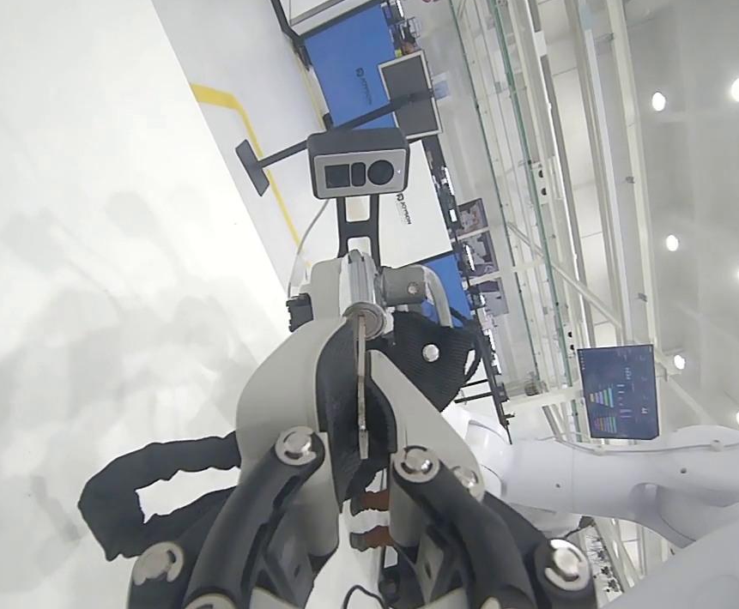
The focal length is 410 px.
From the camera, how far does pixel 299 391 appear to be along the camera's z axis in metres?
0.102

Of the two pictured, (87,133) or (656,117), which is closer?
(87,133)

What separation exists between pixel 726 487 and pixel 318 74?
14.591ft

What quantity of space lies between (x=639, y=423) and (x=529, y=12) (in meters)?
4.186

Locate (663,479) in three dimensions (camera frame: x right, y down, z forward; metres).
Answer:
(0.328, 0.194, 0.438)

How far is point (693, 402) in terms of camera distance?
4259 millimetres

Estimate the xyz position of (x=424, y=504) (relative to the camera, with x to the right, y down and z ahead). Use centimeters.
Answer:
(1.1, 3.9, 7.7)

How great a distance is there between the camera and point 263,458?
86mm

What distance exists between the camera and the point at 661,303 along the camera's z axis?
15.057ft

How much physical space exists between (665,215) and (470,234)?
6.422 ft

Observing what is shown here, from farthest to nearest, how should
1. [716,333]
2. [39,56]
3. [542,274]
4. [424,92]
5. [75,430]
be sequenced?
[542,274], [716,333], [424,92], [39,56], [75,430]

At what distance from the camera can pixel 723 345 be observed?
3857 millimetres

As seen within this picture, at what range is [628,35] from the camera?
402.8cm

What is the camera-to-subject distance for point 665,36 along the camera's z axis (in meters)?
3.609

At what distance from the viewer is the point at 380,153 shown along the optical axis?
0.925 ft

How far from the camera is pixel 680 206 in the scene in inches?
157.87

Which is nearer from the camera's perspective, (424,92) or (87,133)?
(87,133)

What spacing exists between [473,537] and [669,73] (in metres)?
4.901

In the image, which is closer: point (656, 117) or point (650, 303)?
point (656, 117)

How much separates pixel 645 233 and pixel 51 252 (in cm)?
516.8

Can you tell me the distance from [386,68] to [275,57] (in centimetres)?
156.5

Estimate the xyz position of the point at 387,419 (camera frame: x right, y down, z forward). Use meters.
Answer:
(0.005, 0.030, 0.104)

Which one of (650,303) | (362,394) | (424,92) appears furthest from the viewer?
(650,303)
